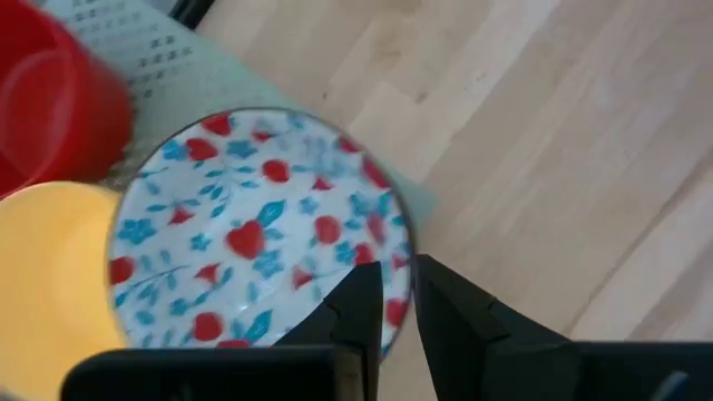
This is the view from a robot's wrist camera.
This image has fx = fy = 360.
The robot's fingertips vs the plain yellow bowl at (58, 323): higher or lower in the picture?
Higher.
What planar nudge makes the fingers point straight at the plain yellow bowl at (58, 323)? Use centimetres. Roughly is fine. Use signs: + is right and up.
(-19, -8)
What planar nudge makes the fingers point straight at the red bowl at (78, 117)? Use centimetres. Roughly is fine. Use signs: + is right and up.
(-17, 3)
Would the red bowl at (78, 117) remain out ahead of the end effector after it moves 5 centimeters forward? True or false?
True.
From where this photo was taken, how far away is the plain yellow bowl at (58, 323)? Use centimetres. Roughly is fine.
21
